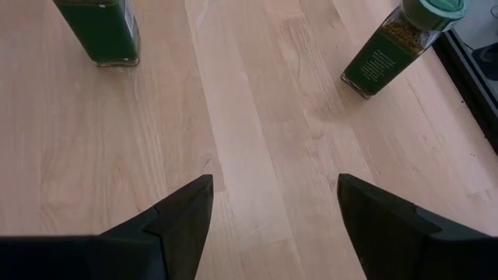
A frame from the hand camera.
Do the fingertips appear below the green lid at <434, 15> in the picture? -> Yes.
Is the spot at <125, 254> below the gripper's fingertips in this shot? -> Yes.
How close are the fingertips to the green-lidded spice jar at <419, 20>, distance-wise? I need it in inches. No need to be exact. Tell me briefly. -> From the end effector fingertips to the green-lidded spice jar at <419, 20> it is 7 in.
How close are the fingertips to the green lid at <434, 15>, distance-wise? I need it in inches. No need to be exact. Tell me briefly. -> From the end effector fingertips to the green lid at <434, 15> it is 7 in.
